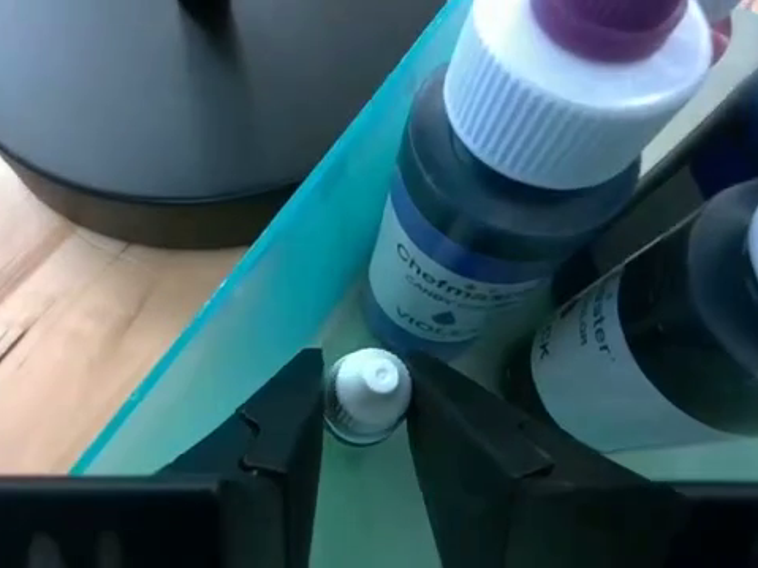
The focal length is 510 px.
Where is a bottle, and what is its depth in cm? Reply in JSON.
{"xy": [527, 138], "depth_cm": 6.2}
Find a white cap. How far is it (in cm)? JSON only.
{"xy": [559, 114], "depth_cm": 5.8}
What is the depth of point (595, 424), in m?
0.103
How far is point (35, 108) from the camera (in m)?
0.139
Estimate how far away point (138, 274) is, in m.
0.150
